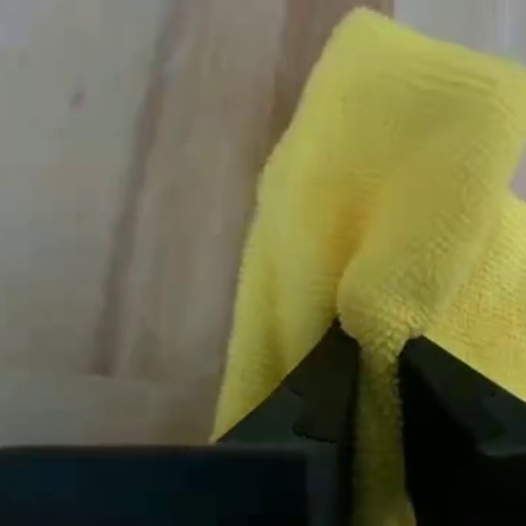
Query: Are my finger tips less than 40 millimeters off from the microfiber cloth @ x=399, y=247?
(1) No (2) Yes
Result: 2
